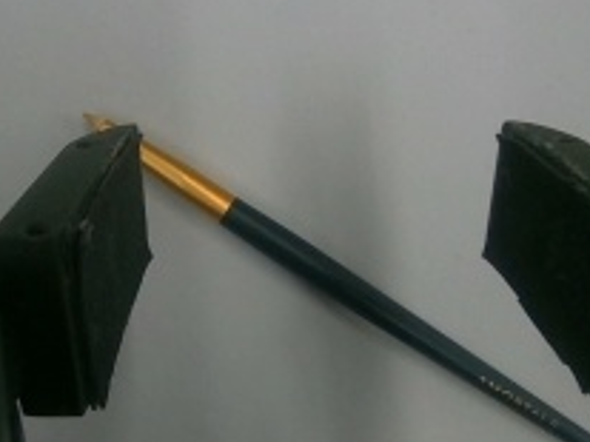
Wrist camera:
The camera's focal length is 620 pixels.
At which pixel can you see a thin paintbrush, and how far away, in centimeters? Answer n/a if you can't see it.
(343,275), 15 centimetres
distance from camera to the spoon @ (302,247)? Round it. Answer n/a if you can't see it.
n/a
Are the camera and the spot at pixel (383,121) more than 30 centimetres apart?
No
The spot at pixel (443,81) and the spot at pixel (437,166): distance? Round it.
2 centimetres
